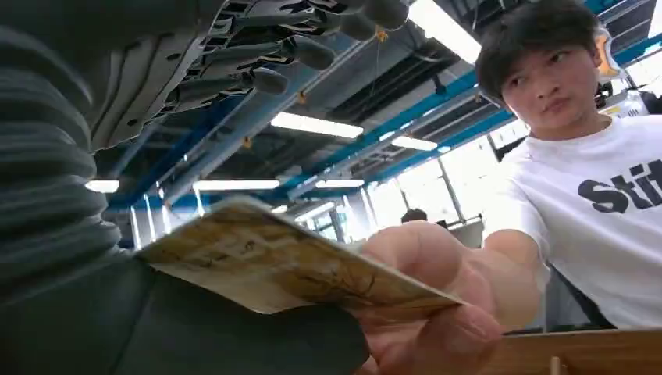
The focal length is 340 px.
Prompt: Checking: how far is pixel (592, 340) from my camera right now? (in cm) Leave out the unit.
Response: 17.5

